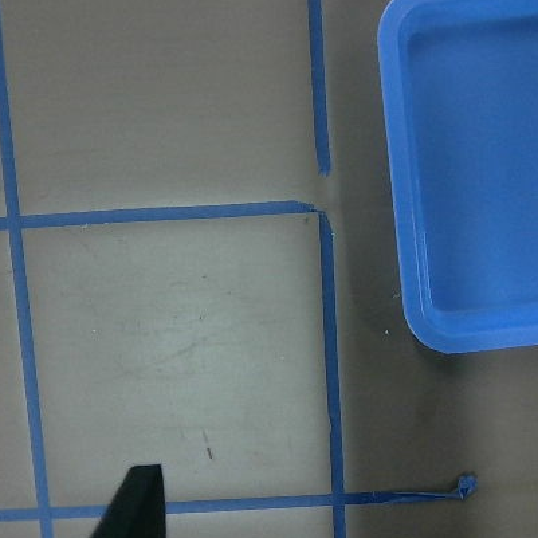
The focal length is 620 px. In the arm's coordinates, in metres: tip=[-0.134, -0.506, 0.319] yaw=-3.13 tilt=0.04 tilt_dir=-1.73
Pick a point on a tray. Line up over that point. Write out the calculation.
Tray: pixel (525, 77)
Spot straight below the gripper: (325, 290)
Offset right in the picture ≈ 0.152 m
Offset up in the picture ≈ 0.160 m
Picture right, in the arm's axes = (cos(yaw), sin(yaw)) = (cos(-3.13), sin(-3.13)) = (-1.000, -0.012)
Picture up, in the arm's axes = (-sin(yaw), cos(yaw)) = (0.012, -1.000)
Move = offset right × picture right + offset up × picture up = 0.152 × (-1.000, -0.012) + 0.160 × (0.012, -1.000) = (-0.150, -0.162) m
New position = tip + move = (-0.134, -0.506) + (-0.150, -0.162) = (-0.284, -0.668) m
Length of the move = √((-0.150)² + (-0.162)²) = 0.221 m
Lined up already (within 0.02 m)? 0.221 ≥ 0.02, so no
